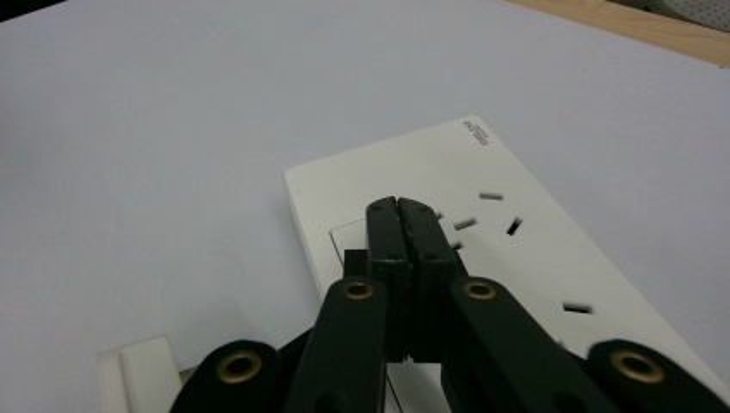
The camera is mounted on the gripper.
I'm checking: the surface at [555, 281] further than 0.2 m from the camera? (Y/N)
N
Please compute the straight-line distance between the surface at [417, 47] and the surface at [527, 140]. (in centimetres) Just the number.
10.0
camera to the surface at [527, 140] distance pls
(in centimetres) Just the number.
18.3
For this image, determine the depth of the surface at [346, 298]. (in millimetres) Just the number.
68
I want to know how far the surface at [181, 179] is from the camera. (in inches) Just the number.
6.9
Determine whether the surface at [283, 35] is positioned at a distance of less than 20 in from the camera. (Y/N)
Y
